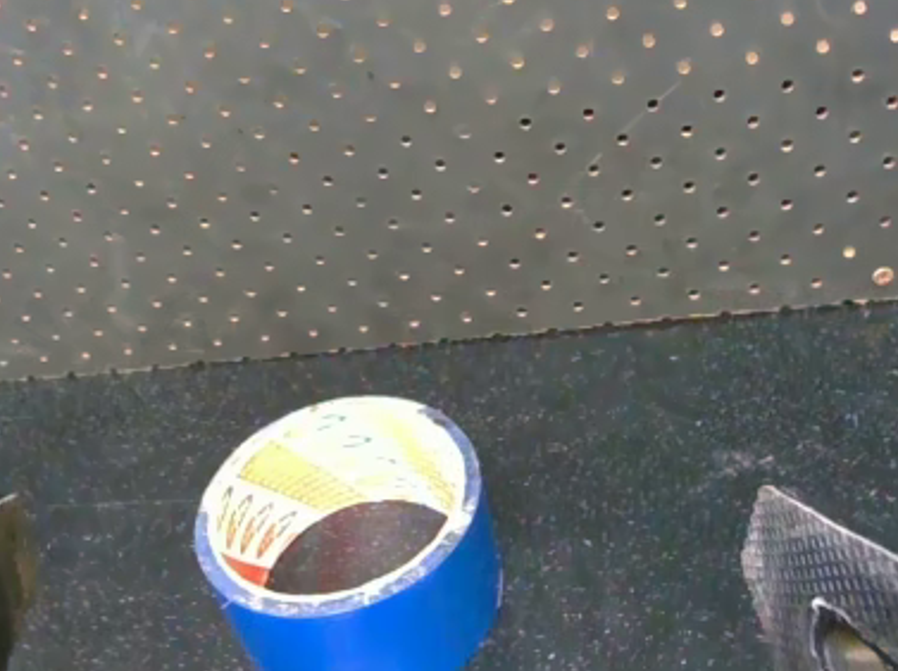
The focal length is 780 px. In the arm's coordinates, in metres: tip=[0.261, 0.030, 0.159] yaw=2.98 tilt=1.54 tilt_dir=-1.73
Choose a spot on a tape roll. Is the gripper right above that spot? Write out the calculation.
Tape roll: pixel (341, 538)
Spot straight below the gripper: below the picture
Gap right in the picture ≈ -0.051 m
Gap up in the picture ≈ 0.125 m
Picture right, in the arm's axes = (cos(yaw), sin(yaw)) = (cos(2.98), sin(2.98)) = (-0.987, 0.161)
Picture up, in the arm's axes = (-sin(yaw), cos(yaw)) = (-0.161, -0.987)
Move = gap right × picture right + gap up × picture up = -0.051 × (-0.987, 0.161) + 0.125 × (-0.161, -0.987) = (0.030, -0.132) m
Goal = tip + move = (0.261, 0.030) + (0.030, -0.132) = (0.291, -0.102) m
Distance to move = √(0.030² + (-0.132)²) = 0.135 m
Lined up (within 0.02 m)? 0.135 ≥ 0.02, so no
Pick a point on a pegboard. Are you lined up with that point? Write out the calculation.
Pegboard: pixel (544, 79)
Spot straight below the gripper: below the picture
Gap right in the picture ≈ 0.054 m
Gap up in the picture ≈ 0.244 m
Picture right, in the arm's axes = (cos(yaw), sin(yaw)) = (cos(2.98), sin(2.98)) = (-0.987, 0.161)
Picture up, in the arm's axes = (-sin(yaw), cos(yaw)) = (-0.161, -0.987)
Move = gap right × picture right + gap up × picture up = 0.054 × (-0.987, 0.161) + 0.244 × (-0.161, -0.987) = (-0.093, -0.232) m
Goal = tip + move = (0.261, 0.030) + (-0.093, -0.232) = (0.168, -0.202) m
Distance to move = √((-0.093)² + (-0.232)²) = 0.250 m
Lined up (within 0.02 m)? 0.250 ≥ 0.02, so no
